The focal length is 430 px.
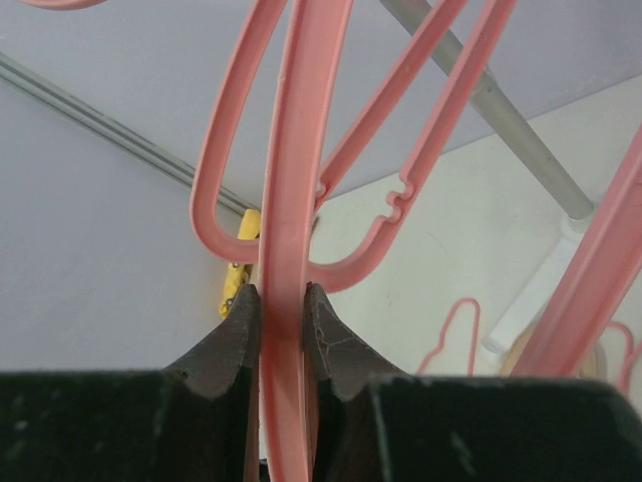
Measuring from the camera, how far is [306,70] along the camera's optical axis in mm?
109

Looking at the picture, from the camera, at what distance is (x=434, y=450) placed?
31mm

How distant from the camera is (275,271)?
4.75 inches

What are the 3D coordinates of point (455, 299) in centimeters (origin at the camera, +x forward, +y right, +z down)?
(58.5, 17.6, 7.8)

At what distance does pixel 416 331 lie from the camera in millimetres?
608

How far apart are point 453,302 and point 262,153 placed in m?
0.45

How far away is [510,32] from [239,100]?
0.47 m

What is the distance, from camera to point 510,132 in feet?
1.26

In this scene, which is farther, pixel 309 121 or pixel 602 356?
pixel 602 356

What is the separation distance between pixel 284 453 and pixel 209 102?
27.39 inches

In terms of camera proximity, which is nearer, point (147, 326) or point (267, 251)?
point (267, 251)

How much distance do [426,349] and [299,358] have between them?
490 millimetres

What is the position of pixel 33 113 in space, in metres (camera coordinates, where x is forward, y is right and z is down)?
(0.741, -0.519, -0.229)

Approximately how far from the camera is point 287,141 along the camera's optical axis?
113mm

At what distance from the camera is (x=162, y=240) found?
2.854 feet

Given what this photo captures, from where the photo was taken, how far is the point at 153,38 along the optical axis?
629 mm

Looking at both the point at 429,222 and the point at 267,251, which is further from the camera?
the point at 429,222

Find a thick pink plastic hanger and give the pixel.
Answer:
(299,151)
